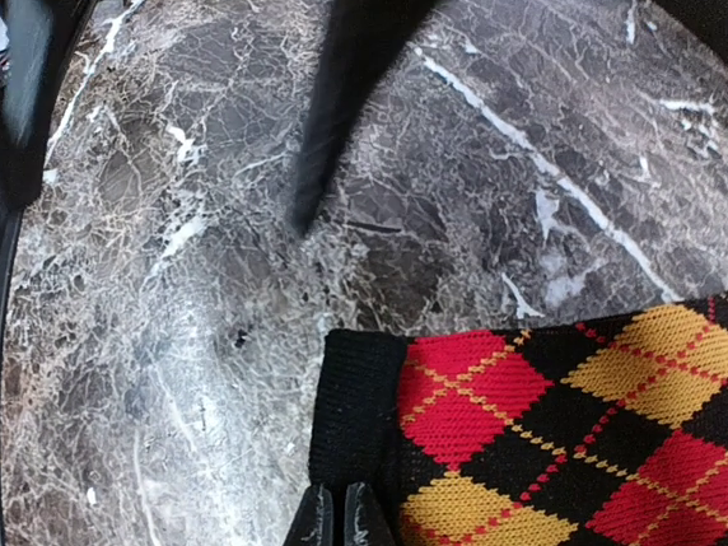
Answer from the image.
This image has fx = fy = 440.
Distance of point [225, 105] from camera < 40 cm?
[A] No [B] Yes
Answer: B
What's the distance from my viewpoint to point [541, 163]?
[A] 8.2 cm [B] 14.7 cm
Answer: B
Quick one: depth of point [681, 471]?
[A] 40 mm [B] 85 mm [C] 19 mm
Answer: B
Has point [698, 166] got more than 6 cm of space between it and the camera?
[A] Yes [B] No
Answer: A
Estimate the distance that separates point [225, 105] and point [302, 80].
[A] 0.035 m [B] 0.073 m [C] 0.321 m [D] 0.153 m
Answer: A
